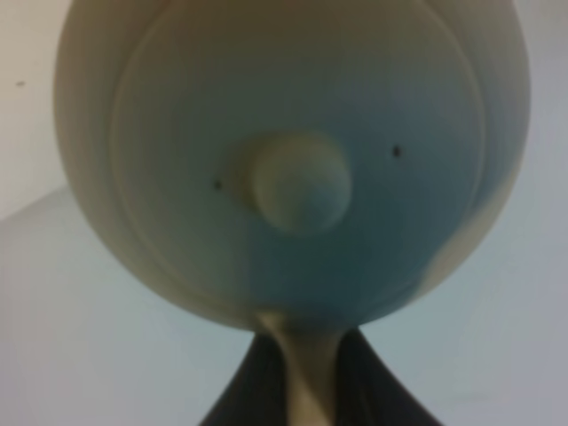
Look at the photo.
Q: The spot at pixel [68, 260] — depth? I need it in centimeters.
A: 46.2 cm
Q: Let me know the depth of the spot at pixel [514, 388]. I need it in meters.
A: 0.407 m
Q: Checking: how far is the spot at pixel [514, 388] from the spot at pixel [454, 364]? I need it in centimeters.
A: 4.7 cm
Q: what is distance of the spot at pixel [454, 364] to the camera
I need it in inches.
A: 16.1 in
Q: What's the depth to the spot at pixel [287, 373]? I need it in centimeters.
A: 10.5 cm
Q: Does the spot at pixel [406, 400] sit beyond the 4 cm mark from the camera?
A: yes
